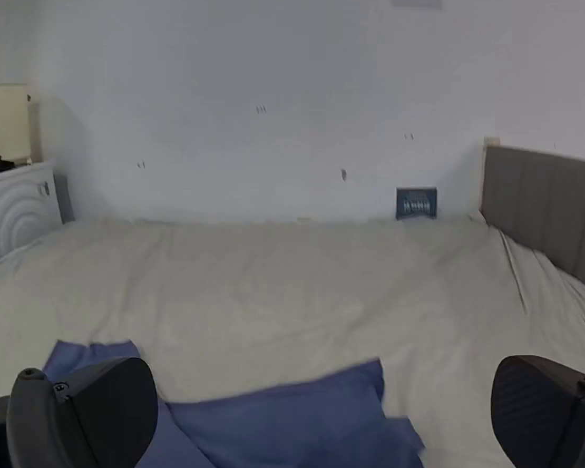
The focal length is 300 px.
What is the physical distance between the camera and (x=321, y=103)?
111.3 cm

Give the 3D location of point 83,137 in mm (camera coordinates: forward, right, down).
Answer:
(1359, -1178, -505)

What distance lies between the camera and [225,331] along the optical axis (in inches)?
21.13

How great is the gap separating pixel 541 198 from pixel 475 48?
75.0cm

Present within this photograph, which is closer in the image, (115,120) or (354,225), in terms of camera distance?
(354,225)

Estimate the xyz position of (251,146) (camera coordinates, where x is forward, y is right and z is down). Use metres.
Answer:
(1.218, -0.177, -0.365)

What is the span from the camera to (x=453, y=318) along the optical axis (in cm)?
49.1

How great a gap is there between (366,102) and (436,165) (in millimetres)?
390

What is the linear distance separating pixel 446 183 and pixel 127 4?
5.846 feet

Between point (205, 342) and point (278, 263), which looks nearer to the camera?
point (205, 342)

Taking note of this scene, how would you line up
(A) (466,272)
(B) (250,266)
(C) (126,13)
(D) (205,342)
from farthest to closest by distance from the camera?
(C) (126,13) → (B) (250,266) → (A) (466,272) → (D) (205,342)

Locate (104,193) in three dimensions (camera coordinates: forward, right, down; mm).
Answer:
(1435, -1033, -200)

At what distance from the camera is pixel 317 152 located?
3.872ft

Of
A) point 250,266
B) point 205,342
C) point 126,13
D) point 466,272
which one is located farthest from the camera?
point 126,13

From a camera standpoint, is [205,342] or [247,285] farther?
[247,285]

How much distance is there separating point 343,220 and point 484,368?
0.926 m

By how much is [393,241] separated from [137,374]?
2.915 feet

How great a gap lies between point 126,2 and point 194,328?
1.588 m

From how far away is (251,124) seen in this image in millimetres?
1189

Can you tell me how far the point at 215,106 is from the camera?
118.9 cm

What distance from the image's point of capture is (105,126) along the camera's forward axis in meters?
1.313

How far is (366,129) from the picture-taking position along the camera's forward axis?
3.655ft

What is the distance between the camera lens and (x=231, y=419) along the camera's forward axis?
1.104 ft
